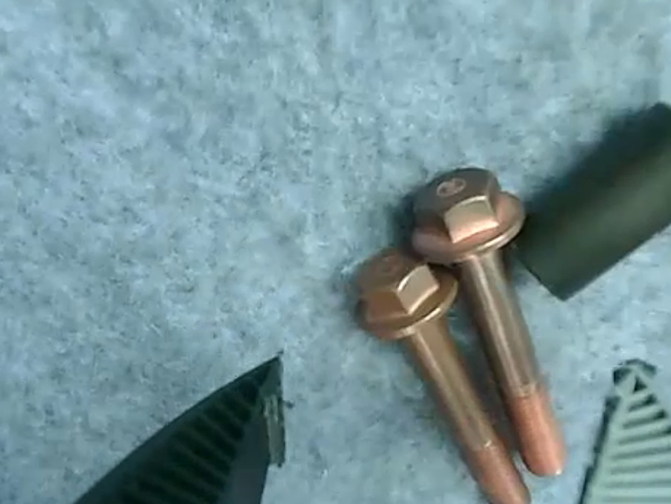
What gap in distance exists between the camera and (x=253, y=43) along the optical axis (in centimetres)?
11.8

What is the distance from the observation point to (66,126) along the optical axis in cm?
12.3

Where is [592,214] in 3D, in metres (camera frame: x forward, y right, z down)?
(0.117, 0.044, -0.006)

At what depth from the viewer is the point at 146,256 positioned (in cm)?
13.3

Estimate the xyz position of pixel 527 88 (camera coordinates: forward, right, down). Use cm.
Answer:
(12.1, 3.4, -2.9)

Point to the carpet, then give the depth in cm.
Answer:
(59,152), 12.5 cm

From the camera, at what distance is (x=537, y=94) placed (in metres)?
0.121

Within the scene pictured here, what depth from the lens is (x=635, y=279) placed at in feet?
0.442

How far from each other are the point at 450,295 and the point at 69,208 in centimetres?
7.6

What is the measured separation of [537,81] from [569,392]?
0.067m

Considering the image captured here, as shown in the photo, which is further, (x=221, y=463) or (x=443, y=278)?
(x=443, y=278)

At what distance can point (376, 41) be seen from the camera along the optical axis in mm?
118

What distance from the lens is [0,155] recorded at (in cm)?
12.6

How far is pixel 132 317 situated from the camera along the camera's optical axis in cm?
13.9

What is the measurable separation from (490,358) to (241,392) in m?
0.051

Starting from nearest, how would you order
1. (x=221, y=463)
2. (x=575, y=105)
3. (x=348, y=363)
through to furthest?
(x=221, y=463), (x=575, y=105), (x=348, y=363)

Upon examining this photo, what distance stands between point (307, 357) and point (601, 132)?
7.3 cm

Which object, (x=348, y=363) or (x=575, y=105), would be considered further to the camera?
(x=348, y=363)
